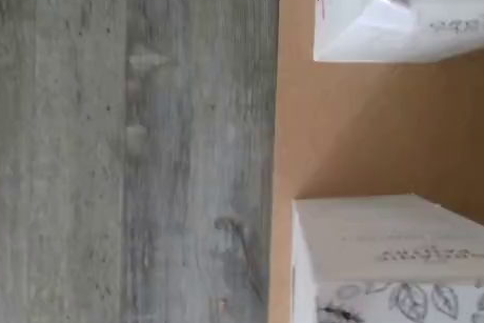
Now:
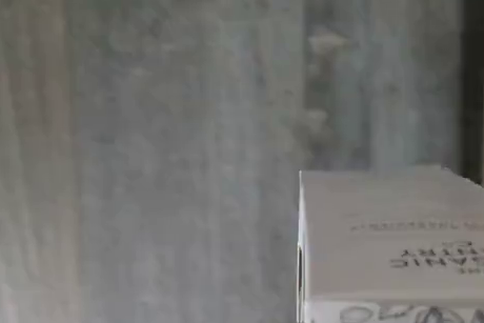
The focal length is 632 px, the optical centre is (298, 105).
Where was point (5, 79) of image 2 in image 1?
out of view
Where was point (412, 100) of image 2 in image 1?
[230, 117]
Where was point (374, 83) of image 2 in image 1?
[193, 101]
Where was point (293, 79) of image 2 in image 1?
[112, 95]
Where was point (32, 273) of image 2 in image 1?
out of view
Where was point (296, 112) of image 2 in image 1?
[115, 128]
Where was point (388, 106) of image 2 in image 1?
[207, 123]
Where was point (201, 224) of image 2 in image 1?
[11, 244]
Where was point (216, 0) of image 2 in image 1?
[38, 18]
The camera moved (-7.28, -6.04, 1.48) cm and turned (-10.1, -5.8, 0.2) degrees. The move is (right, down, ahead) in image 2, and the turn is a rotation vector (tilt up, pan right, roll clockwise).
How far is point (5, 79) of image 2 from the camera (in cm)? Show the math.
In image 1: out of view, so can't triangulate
Depth ≈ 38.8 cm
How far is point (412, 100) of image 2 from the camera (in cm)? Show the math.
In image 1: (230, 117)
Lens distortion: small
Corrected for the turn = (230, 117) rotated by (10.1, 5.8, -0.2) degrees = (294, 5)
Shift in x = 294 − 412 = -118 px
Pixels from centre = 294 − 298 = -4 px
Depth = (focal length × move right − pixels from centre × move ahead) ÷ shift = (632 × (-7.28) − (-4) × 1.48) ÷ (-118) = (-4600.96 − (-5.92)) ÷ (-118) = -4595.04 ÷ (-118) = 38.9 cm
